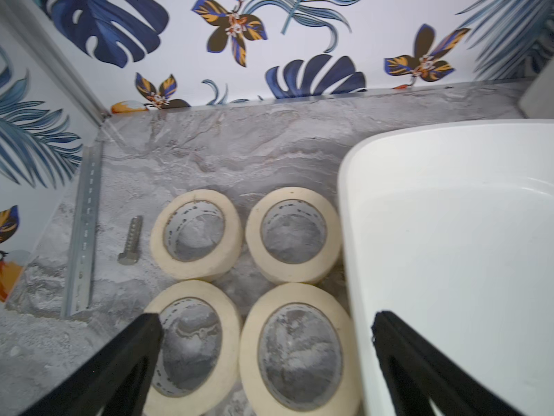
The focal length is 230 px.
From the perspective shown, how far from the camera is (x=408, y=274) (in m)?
0.284

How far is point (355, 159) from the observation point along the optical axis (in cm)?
26.7

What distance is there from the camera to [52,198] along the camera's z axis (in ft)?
1.341

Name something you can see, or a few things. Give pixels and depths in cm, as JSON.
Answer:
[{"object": "bolt", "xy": [130, 239], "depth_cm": 32.0}, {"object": "metal rail", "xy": [85, 233], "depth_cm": 34.2}]

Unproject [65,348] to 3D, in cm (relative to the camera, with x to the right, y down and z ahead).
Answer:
(-24.9, 15.4, 27.0)

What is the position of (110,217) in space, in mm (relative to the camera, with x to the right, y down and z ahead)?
(-262, 14, 354)

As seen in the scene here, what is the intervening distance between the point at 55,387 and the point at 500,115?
58.0 centimetres

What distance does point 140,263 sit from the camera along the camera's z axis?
0.315 metres

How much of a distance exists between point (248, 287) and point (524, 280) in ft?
1.012

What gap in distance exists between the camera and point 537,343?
0.246 meters

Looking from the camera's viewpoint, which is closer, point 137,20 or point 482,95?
point 137,20

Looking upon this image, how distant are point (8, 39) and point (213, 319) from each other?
51.5 cm

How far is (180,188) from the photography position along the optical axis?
374 millimetres

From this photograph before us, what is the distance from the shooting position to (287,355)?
0.256m

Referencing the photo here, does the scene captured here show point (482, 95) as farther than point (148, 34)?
Yes

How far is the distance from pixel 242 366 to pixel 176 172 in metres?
0.296

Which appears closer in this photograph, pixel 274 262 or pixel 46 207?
pixel 274 262

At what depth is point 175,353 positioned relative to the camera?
0.262m
